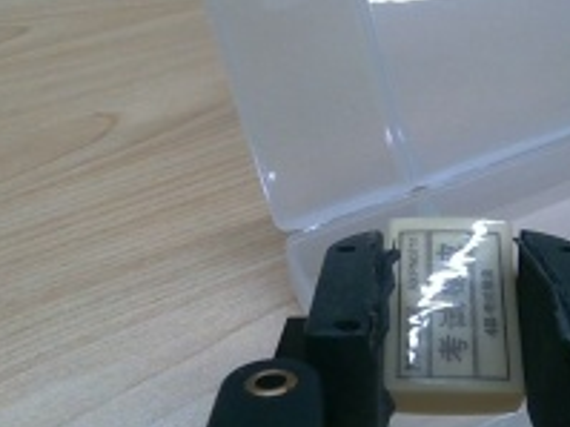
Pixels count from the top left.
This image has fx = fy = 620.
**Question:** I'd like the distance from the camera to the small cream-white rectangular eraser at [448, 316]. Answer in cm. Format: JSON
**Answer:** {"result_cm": 9.3}

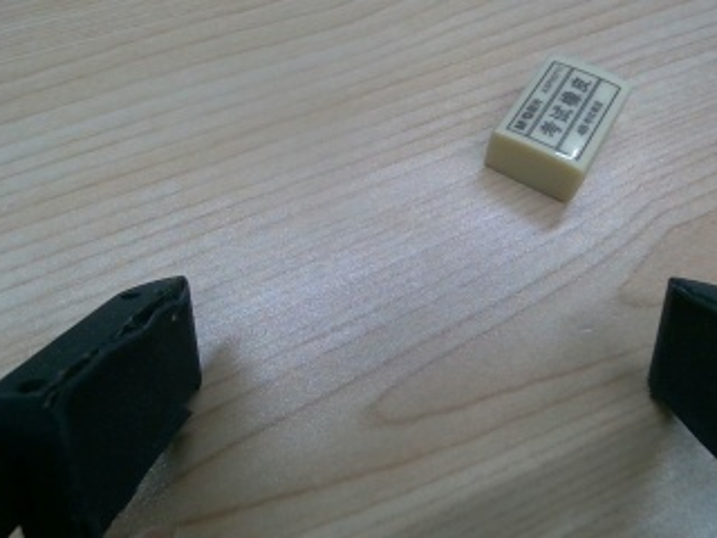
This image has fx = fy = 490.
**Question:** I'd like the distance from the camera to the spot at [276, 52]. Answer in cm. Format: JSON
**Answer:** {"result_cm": 14.2}

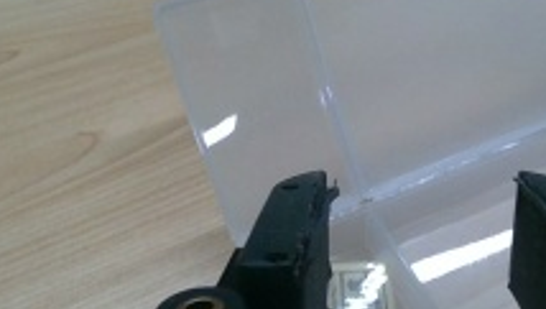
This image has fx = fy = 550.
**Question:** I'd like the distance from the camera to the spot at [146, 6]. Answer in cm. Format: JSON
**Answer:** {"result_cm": 28.0}

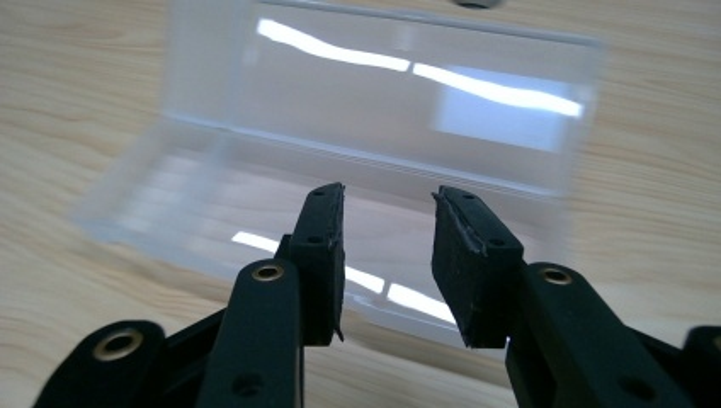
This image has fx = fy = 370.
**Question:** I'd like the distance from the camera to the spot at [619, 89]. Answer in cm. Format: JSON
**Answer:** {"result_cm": 24.1}

